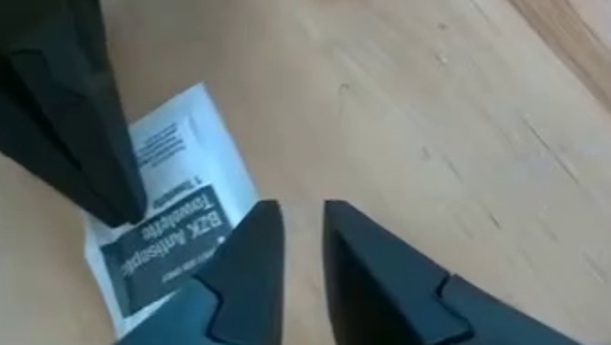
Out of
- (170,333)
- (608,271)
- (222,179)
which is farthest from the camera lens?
(222,179)

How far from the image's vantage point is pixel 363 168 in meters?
0.147

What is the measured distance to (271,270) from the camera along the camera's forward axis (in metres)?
0.078

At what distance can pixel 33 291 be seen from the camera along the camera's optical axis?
0.160m

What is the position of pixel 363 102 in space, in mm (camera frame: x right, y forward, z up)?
(14, 150, 18)

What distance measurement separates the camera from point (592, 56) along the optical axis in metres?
0.141

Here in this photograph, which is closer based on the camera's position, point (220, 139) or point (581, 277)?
point (581, 277)

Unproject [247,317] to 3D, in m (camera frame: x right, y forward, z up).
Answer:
(-0.007, 0.066, -0.016)

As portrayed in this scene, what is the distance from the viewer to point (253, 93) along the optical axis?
6.15 inches

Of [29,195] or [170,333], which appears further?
[29,195]

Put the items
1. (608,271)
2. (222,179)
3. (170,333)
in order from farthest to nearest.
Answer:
(222,179), (608,271), (170,333)

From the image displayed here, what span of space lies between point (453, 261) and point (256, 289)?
7.9cm

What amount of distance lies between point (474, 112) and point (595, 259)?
41 mm

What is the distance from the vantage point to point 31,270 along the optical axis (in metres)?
0.161

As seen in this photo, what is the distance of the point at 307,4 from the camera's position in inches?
6.17

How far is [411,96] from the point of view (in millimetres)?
148

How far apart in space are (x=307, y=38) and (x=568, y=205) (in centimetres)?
7.5

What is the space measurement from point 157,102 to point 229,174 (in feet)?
0.100

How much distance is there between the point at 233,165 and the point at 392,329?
8.8 centimetres

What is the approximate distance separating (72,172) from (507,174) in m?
0.103

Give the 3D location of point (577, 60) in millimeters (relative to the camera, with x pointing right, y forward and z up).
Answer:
(64, 141, 26)

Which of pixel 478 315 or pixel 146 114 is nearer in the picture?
pixel 478 315

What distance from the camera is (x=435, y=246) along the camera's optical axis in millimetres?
141
